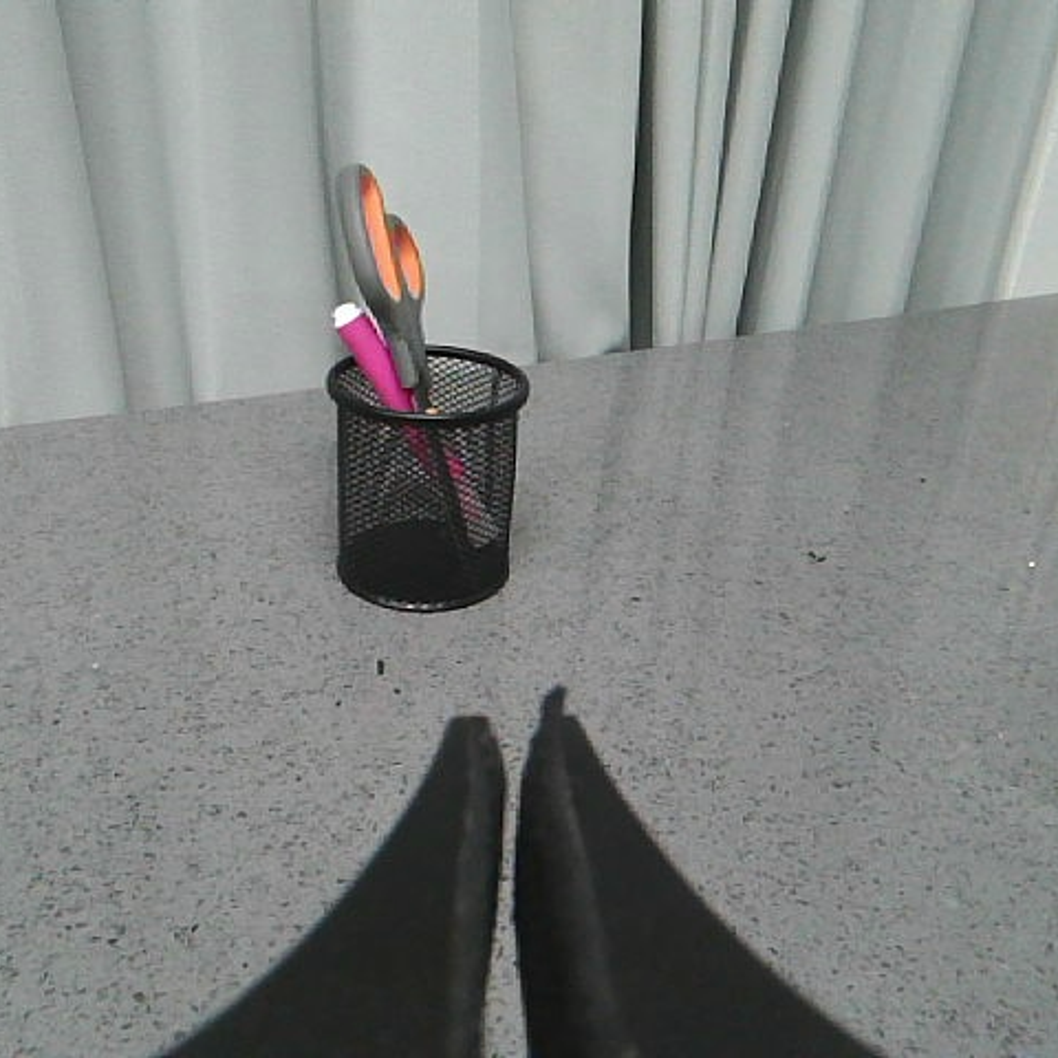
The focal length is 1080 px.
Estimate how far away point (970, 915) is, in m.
0.349
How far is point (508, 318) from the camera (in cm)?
73.0
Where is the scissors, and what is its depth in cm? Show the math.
Location: (386, 258)
Endpoints: (354, 166), (429, 392)
Size in the image = √((429 - 354)² + (392 - 166)²) = 238 px
Physical size ≈ 10.3 cm
Depth = focal length × physical size / size in the image = 1080 × 10.3 / 238 = 46.7 cm
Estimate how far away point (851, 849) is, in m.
0.370
